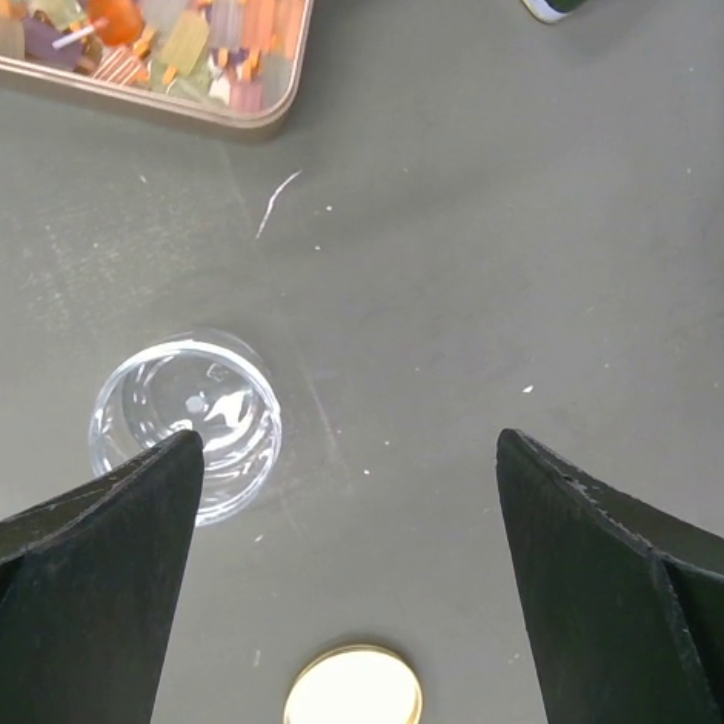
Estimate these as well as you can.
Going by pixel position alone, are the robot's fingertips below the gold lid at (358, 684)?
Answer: no
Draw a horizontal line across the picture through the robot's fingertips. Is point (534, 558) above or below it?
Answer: below
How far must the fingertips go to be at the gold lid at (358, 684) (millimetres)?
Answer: 287
